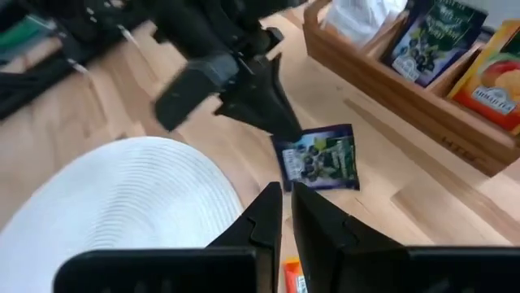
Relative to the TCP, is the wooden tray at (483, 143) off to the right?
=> Yes
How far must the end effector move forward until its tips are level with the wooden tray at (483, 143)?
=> 0.101 m
